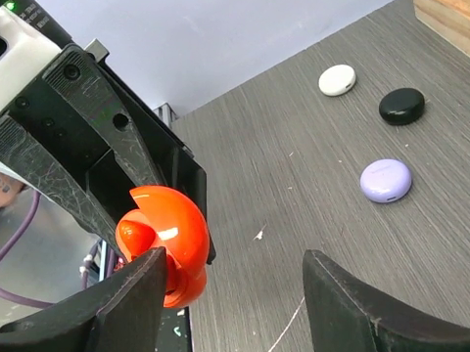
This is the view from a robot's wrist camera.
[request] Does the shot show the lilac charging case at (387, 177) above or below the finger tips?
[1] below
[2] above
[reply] [2]
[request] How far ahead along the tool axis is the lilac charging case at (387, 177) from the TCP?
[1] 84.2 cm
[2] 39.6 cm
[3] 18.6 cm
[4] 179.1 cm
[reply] [3]
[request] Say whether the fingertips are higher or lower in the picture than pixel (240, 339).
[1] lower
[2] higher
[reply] [2]
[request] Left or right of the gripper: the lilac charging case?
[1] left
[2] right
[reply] [2]
